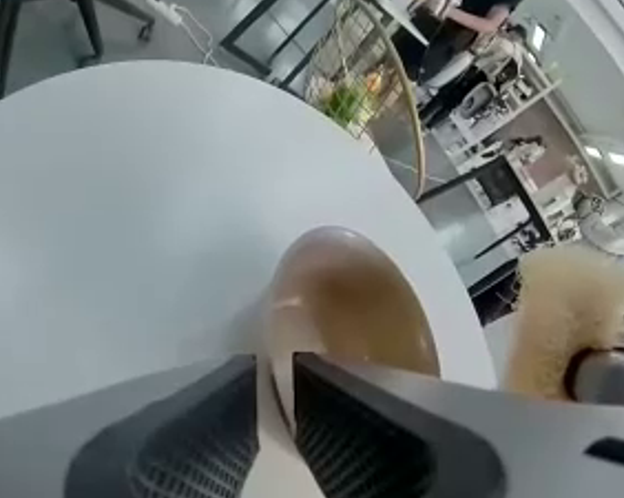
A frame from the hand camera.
> farther from camera: the spot at (344, 113) or the spot at (215, 40)? Format: JSON
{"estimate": "spot at (215, 40)"}
> What distance separates the spot at (133, 18) from the spot at (125, 293)? Answer in cm. Format: JSON
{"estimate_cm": 153.6}
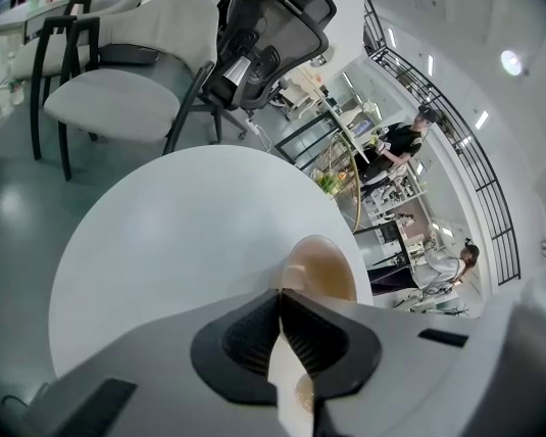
> farther from camera: the spot at (145, 277) or the spot at (237, 113)? Format: JSON
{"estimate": "spot at (237, 113)"}
> What distance separates the spot at (312, 153) from the spot at (290, 236)? Answer in cm. Format: JSON
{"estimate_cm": 244.1}
